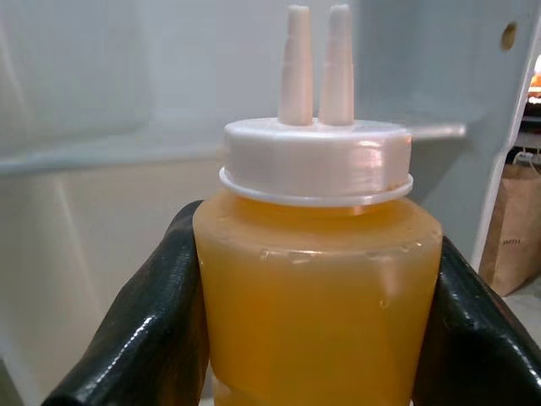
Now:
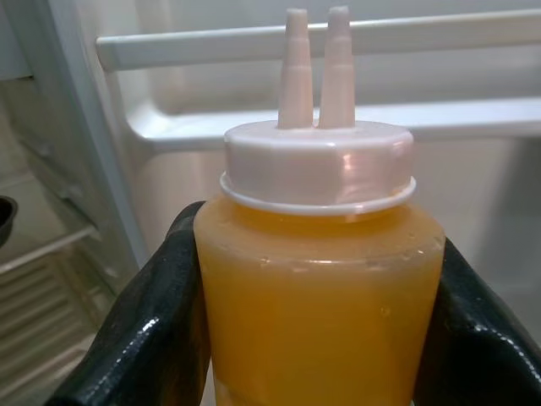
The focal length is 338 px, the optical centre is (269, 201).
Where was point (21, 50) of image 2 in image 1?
out of view
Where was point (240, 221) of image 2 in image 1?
moved
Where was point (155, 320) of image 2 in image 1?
on the gripper
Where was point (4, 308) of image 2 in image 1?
out of view
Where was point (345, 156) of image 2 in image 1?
moved
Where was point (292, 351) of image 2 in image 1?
moved
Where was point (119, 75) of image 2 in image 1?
out of view
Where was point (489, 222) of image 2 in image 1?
out of view
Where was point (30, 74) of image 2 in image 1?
out of view
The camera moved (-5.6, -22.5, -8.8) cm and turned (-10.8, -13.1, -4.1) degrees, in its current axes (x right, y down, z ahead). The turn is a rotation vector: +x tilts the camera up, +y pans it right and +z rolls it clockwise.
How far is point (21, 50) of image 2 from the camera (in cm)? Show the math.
Same point in image 1: out of view, so can't triangulate
Estimated depth ≈ 27.3 cm
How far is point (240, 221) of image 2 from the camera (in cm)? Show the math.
Same point in image 1: it moved, so can't triangulate
Estimated depth ≈ 6.1 cm
